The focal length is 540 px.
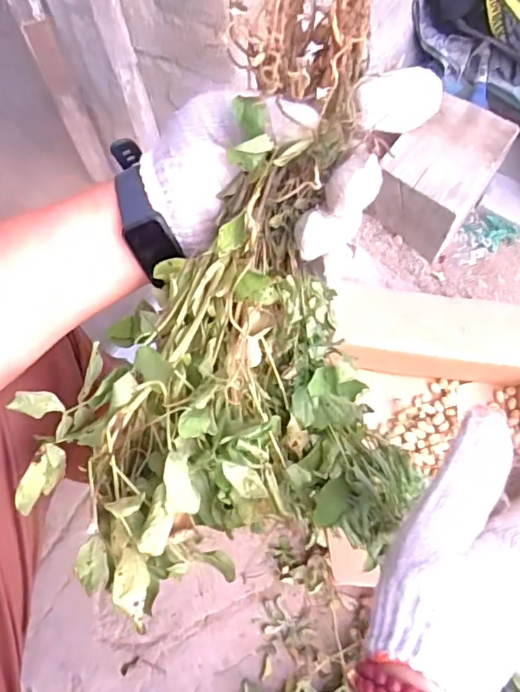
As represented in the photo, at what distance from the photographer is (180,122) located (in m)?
0.27

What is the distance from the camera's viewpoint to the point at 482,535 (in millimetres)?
235

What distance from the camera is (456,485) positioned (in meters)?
0.24

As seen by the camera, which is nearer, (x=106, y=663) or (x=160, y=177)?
(x=160, y=177)

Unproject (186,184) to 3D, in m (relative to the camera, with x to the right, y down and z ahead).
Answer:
(-0.038, -0.084, 0.280)

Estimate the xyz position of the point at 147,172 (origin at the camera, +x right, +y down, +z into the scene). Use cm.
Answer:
(-6.0, -9.3, 28.6)

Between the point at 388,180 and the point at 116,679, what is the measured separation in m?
0.82

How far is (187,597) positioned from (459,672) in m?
0.56

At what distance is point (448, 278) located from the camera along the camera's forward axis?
3.154 ft

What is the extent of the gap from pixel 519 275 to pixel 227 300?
87.0cm

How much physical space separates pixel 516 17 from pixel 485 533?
1151 millimetres

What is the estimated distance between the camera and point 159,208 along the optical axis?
290 millimetres

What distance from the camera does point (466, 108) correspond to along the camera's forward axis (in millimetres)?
928

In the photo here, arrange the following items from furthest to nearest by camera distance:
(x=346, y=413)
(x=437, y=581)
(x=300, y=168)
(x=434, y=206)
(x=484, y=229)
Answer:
(x=484, y=229), (x=434, y=206), (x=346, y=413), (x=300, y=168), (x=437, y=581)

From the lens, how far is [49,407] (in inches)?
11.49

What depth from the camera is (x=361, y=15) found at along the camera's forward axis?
23.1 cm

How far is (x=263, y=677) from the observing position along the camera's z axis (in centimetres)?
68.0

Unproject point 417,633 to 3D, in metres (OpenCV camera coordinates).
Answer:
(0.065, 0.118, 0.219)

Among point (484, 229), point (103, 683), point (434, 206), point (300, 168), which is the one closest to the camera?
point (300, 168)

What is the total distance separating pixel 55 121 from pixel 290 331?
0.72 metres

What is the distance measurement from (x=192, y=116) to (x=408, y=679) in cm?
26.7

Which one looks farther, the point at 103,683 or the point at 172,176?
the point at 103,683
